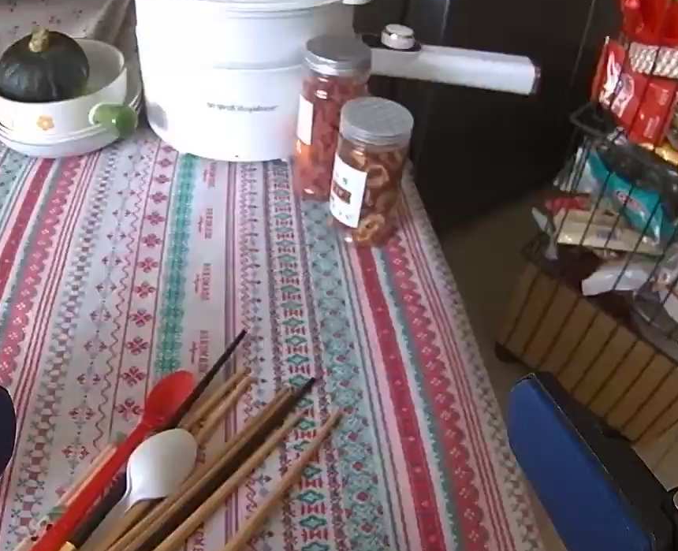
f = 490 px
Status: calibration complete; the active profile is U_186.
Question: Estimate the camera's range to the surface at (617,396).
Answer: 724 millimeters

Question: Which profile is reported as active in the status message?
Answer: U_186

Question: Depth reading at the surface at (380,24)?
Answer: 769 millimeters

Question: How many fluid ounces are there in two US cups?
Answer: There are 16 US fluid ounces in two US cups.

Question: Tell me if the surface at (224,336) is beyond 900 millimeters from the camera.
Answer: no

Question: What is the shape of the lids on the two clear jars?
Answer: Round

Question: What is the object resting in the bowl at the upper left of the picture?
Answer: It is a dark green squash or small pumpkin.

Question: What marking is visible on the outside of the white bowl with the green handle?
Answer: A small orange flower

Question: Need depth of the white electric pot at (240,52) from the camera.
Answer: 482 millimeters

